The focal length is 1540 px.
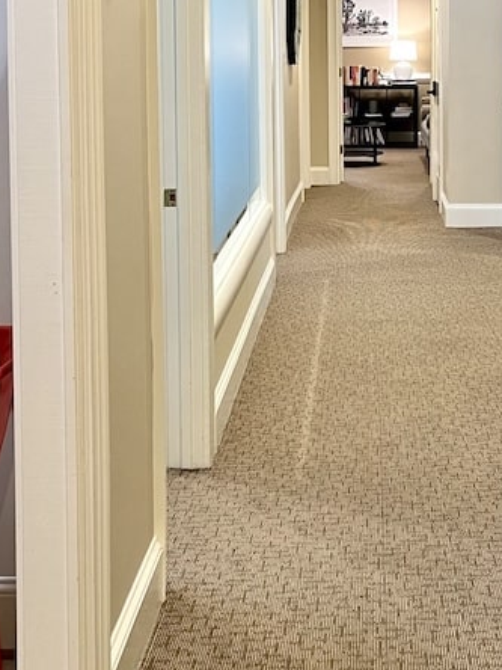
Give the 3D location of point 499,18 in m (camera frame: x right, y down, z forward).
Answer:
(1.84, -2.33, 11.34)

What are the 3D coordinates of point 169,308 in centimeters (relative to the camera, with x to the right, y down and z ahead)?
(-26, -8, 496)

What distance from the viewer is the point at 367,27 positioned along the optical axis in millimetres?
21652

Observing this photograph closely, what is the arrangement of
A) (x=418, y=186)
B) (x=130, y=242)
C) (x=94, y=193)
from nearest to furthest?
(x=94, y=193) < (x=130, y=242) < (x=418, y=186)

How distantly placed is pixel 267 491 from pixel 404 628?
128 cm

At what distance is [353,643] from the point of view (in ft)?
11.3

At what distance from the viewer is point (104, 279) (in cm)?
294

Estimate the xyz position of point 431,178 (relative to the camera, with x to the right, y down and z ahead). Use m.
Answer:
(1.69, -1.46, 14.33)

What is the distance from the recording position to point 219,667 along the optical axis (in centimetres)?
334

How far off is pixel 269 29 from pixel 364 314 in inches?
75.3

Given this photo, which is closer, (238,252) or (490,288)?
(238,252)

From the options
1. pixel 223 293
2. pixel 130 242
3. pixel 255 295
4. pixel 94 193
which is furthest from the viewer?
pixel 255 295

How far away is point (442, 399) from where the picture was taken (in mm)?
5969

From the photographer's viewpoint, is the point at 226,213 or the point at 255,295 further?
the point at 255,295

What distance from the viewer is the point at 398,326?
7638 millimetres

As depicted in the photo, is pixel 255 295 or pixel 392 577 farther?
pixel 255 295

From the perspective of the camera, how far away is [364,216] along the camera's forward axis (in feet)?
41.5

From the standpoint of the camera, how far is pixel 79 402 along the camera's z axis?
2776 millimetres

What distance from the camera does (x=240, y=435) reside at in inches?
216

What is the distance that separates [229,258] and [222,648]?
10.8ft

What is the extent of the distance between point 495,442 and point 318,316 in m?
2.82

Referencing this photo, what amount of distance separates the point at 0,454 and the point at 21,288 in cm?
85

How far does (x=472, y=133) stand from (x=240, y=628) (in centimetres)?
835
